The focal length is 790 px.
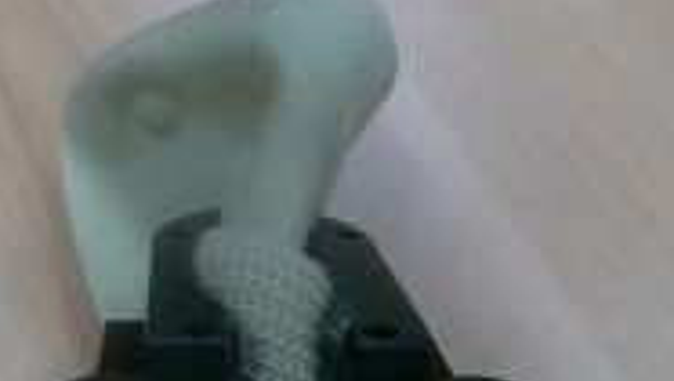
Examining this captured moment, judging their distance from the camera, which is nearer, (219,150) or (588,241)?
(219,150)

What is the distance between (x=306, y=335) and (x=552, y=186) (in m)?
0.075

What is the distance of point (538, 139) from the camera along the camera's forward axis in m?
0.147

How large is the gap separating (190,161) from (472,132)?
60 mm

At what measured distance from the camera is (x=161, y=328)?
0.076 meters

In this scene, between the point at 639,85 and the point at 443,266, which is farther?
the point at 639,85

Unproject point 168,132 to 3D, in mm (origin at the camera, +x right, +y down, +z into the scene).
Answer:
(-22, -8, 102)

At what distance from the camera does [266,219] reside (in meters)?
0.092

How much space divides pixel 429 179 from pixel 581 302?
32 millimetres

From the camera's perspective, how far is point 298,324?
8.3cm

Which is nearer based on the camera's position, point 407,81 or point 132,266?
point 132,266

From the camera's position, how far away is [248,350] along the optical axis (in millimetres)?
82

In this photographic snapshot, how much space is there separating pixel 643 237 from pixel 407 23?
2.15 inches

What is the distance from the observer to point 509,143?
0.146 metres

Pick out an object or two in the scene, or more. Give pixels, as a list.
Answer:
- pale green mesh sock (262, 99)

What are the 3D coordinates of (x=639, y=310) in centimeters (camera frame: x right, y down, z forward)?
(4.9, 2.0, 14.3)

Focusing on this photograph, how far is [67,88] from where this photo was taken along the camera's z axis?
128mm

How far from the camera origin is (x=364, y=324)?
0.080 metres
